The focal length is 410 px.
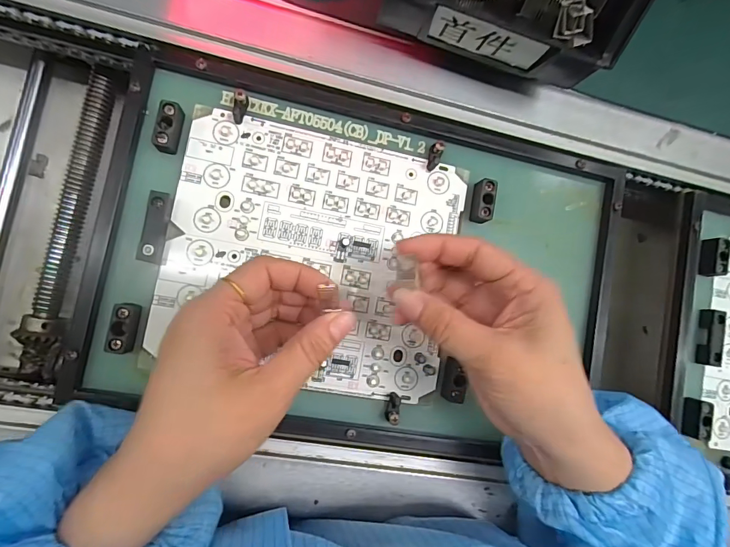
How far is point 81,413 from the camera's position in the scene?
0.683ft

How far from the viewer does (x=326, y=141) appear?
293mm

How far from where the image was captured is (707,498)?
0.221 meters

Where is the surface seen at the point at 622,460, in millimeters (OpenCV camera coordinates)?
(133, 96, 214)

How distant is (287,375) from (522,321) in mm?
119

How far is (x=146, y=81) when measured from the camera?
0.885 ft

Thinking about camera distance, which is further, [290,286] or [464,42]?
[464,42]

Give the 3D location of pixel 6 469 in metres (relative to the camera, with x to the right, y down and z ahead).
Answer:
(-0.144, 0.079, 0.166)

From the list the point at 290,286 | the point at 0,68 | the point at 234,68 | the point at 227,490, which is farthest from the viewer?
the point at 0,68

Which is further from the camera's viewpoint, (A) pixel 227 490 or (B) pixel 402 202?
(B) pixel 402 202

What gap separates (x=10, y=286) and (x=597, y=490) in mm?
451

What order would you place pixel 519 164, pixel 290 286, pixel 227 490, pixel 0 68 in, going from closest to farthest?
1. pixel 290 286
2. pixel 227 490
3. pixel 519 164
4. pixel 0 68

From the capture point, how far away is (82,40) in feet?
0.911

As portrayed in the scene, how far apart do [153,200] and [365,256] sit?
0.141 m

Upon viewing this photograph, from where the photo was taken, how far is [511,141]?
31.6 centimetres

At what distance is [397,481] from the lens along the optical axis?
0.278m

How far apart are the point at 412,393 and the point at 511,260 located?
0.127 meters

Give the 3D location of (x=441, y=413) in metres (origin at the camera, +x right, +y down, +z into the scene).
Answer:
(0.054, 0.100, 0.294)

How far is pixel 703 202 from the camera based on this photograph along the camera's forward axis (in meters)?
0.330

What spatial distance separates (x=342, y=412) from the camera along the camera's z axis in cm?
29.2

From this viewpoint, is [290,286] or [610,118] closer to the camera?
[290,286]

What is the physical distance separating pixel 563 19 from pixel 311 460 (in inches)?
12.72

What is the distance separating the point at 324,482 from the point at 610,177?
31.1 cm
